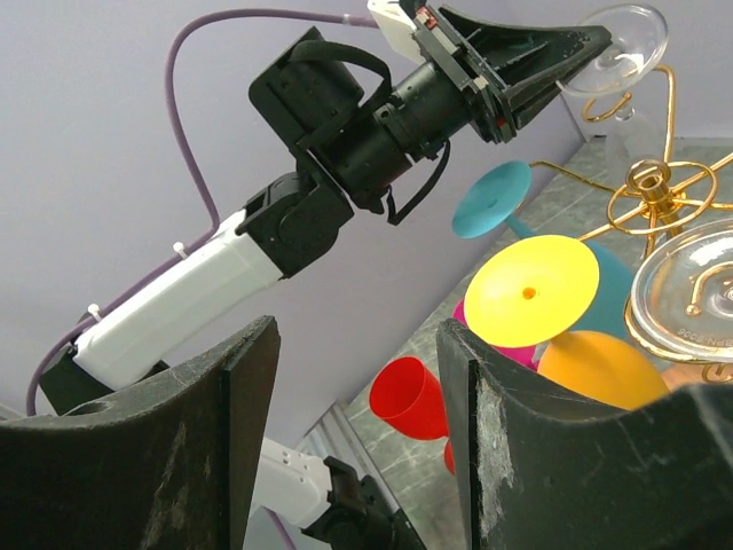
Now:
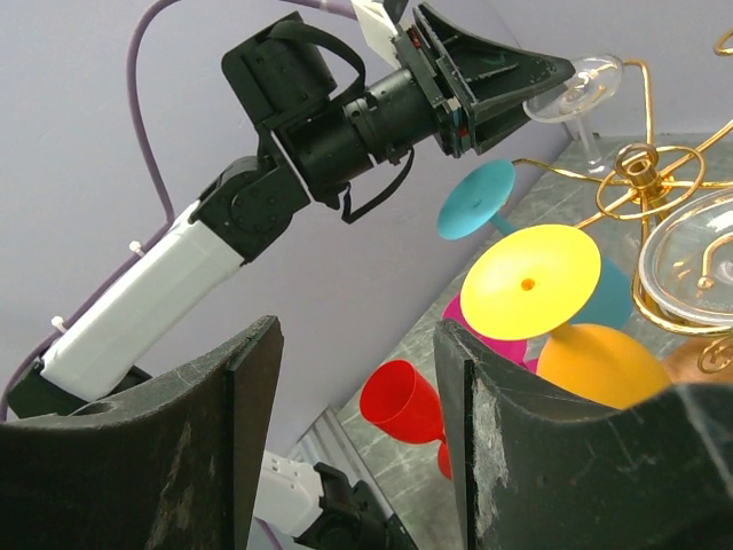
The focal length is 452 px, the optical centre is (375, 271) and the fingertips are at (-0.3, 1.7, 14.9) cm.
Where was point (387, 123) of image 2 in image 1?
[418, 118]
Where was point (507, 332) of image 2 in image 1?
[507, 339]
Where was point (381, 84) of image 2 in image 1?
[407, 81]
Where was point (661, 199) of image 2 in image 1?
[672, 215]
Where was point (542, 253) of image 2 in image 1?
[544, 264]
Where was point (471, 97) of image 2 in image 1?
[501, 84]
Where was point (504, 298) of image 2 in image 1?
[506, 305]
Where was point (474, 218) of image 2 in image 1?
[490, 217]
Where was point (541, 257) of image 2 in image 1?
[543, 267]
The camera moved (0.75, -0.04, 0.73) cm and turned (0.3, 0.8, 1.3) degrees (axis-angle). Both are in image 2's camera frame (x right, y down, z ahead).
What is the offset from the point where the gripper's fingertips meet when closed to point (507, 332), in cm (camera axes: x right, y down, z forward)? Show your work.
In image 1: (507, 339)
Lens distortion: small
With the camera's turn undone = (507, 339) rotated by (-0.3, -0.8, -1.3) degrees = (502, 338)
Disparity in y = 338 - 332 = 6 px, too small to triangulate
Estimated depth: about 22.1 cm
Right of the camera = (x - centre x) * depth / focal length = (507 - 375) * 22.1 / 452 = 6.5 cm
Down from the camera = (y - centre y) * depth / focal length = (332 - 271) * 22.1 / 452 = 3.0 cm
Offset = (right, down, depth) - fingertips = (6.5, 3.0, 22.1) - (-0.3, 1.7, 14.9) = (6.8, 1.3, 7.2) cm
Is that point where the fingertips would close? no
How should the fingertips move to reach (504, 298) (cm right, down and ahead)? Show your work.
In image 1: (506, 305)
Lens distortion: small
With the camera's turn undone = (506, 305) rotated by (-0.3, -0.8, -1.3) degrees = (500, 304)
Disparity in y = 304 - 298 = 6 px, too small to triangulate
Estimated depth: about 23.9 cm
Right of the camera = (x - centre x) * depth / focal length = (504 - 375) * 23.9 / 452 = 6.8 cm
Down from the camera = (y - centre y) * depth / focal length = (298 - 271) * 23.9 / 452 = 1.4 cm
Offset = (right, down, depth) - fingertips = (6.8, 1.4, 23.9) - (-0.3, 1.7, 14.9) = (7.1, -0.3, 9.0) cm
Is that point where the fingertips would close? no
